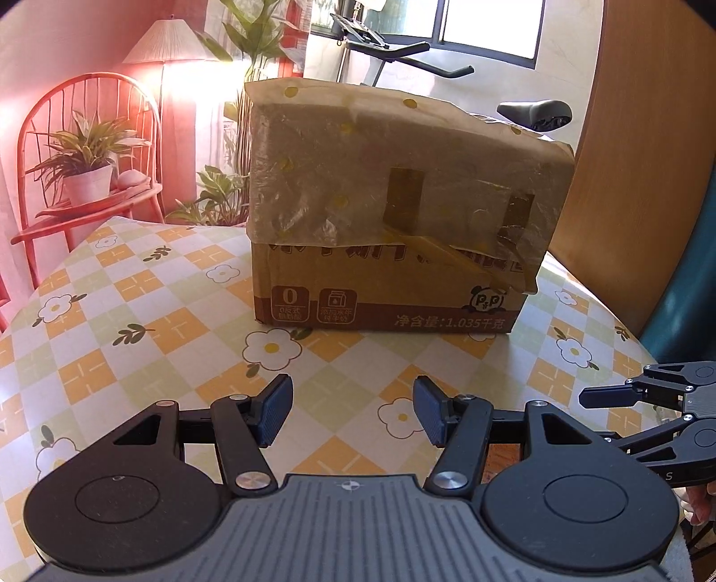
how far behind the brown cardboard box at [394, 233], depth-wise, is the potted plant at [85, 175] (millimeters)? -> about 308 millimetres
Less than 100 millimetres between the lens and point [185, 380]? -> no
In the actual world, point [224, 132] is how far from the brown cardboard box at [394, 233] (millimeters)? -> about 848 millimetres
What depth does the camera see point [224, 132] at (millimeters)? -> about 857 millimetres
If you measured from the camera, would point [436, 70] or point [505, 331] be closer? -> point [505, 331]
